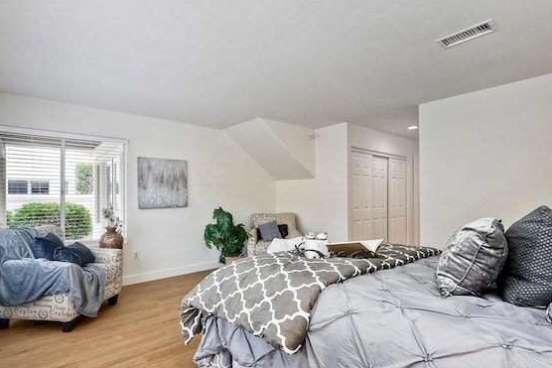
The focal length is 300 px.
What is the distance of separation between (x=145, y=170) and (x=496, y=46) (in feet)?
13.4

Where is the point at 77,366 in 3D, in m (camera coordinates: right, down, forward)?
(-1.42, 1.31, 2.03)

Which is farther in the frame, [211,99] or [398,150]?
[398,150]

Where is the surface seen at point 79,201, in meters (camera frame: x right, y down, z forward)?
(-2.48, 0.23, 3.66)

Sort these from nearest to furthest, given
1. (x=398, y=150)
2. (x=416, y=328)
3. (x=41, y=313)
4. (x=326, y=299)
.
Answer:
(x=416, y=328) → (x=326, y=299) → (x=41, y=313) → (x=398, y=150)

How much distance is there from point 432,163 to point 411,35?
6.43 feet

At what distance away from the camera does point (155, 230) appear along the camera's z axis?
167 inches

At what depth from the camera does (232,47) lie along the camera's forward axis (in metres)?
2.33

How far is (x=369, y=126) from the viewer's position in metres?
5.05

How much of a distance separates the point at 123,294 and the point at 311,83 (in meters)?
3.33

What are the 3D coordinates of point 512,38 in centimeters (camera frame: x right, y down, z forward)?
(175, -108, 231)

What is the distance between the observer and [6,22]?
6.35ft

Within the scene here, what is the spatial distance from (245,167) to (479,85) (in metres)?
3.48

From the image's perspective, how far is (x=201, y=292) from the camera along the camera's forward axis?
69.0 inches

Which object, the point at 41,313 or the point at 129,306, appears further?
the point at 129,306

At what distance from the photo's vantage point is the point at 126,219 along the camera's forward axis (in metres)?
3.99

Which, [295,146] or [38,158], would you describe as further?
[295,146]

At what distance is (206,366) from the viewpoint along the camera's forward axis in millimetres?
1748

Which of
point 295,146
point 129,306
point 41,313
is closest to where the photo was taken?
point 41,313

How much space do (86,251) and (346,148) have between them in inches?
147

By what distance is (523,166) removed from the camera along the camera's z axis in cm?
313

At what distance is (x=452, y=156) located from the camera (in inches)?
141

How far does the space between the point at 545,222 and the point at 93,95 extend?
397 centimetres
